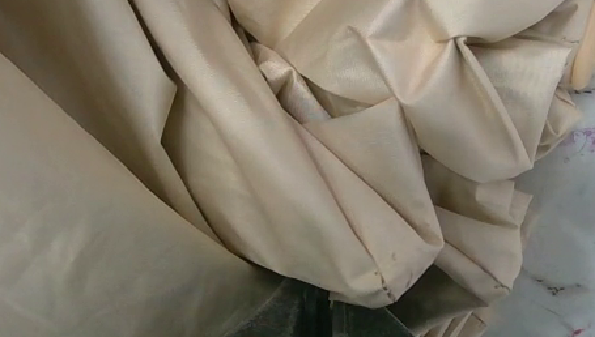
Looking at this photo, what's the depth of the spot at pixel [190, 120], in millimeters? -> 112 millimeters.
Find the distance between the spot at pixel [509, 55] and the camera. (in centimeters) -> 10 centimeters.
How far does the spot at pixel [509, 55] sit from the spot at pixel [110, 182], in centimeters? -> 7 centimeters.
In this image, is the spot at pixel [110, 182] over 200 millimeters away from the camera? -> Nope.
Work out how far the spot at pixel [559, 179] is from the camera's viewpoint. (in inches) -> 5 inches.
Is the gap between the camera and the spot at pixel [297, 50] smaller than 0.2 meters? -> Yep.
